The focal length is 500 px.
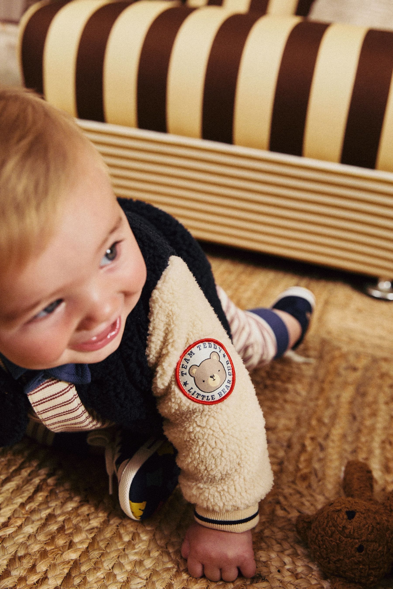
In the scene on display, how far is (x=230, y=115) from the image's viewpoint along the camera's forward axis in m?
0.89

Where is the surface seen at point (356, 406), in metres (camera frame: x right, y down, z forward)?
(0.23, 0.16, 0.71)

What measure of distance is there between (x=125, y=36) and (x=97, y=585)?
0.87 metres

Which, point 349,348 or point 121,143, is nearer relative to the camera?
point 349,348

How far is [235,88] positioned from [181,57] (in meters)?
0.12

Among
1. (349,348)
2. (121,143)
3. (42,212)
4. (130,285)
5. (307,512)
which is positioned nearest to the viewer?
(42,212)

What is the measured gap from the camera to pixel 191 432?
0.49 meters

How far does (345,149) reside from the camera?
85cm

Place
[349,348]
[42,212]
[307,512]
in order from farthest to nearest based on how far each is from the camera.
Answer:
[349,348] → [307,512] → [42,212]

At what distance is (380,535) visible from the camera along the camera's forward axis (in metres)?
0.46

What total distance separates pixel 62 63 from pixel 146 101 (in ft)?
0.61

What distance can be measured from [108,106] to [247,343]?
56 centimetres

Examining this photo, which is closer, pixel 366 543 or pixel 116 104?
pixel 366 543

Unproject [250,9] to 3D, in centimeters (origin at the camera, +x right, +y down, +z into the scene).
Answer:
(13, -71, 123)

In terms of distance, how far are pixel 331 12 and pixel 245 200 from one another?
0.48 metres

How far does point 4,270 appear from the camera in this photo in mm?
338

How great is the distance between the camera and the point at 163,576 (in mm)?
496

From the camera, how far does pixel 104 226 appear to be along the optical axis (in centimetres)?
37

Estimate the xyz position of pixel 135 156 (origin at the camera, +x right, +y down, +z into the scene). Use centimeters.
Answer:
(-12, -28, 100)

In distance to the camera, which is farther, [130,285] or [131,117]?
[131,117]

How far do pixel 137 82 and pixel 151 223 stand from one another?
447 millimetres

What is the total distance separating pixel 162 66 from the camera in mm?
896

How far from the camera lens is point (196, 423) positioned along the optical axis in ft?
1.59
